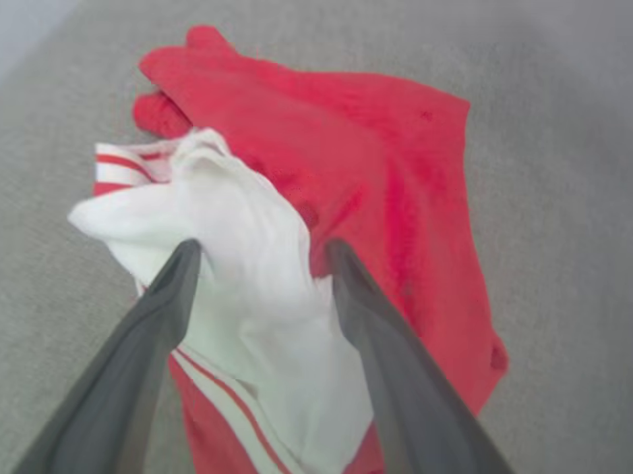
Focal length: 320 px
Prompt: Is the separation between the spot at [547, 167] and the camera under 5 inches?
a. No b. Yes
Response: a. No

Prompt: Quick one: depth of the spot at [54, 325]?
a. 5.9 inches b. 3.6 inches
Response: a. 5.9 inches

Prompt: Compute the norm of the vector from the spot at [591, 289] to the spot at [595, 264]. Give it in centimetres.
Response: 1.7 centimetres.

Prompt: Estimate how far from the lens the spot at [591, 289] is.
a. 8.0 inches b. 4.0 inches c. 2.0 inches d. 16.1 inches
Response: a. 8.0 inches

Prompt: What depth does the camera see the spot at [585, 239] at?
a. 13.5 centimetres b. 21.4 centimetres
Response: b. 21.4 centimetres

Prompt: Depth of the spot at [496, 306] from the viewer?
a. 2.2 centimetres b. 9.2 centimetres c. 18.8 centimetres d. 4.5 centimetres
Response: c. 18.8 centimetres

